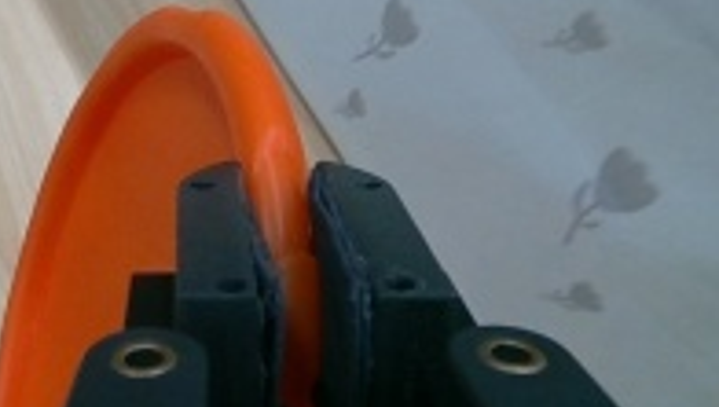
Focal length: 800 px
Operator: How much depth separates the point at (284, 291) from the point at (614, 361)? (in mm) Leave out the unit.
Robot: 174
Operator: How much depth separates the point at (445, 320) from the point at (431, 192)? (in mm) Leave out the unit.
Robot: 224
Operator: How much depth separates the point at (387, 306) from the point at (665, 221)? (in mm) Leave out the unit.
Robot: 154
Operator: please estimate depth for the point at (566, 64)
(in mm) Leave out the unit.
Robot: 238
